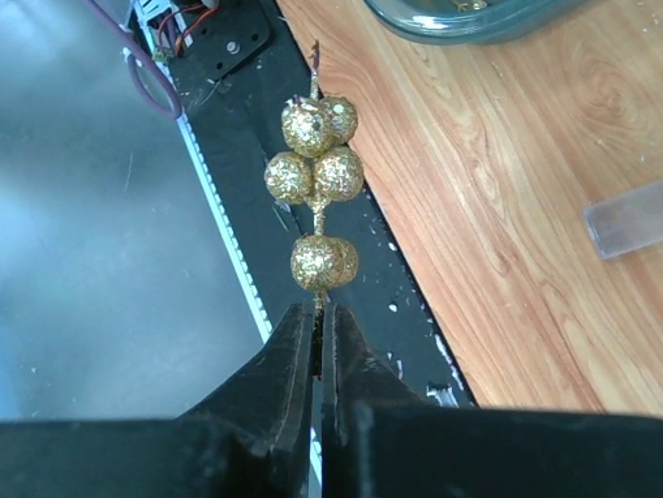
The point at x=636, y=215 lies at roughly 332 mm from the camera.
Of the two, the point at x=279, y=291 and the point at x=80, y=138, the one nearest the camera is the point at x=279, y=291.
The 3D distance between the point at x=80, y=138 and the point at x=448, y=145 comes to 378 mm.
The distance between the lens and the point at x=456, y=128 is 397 mm.
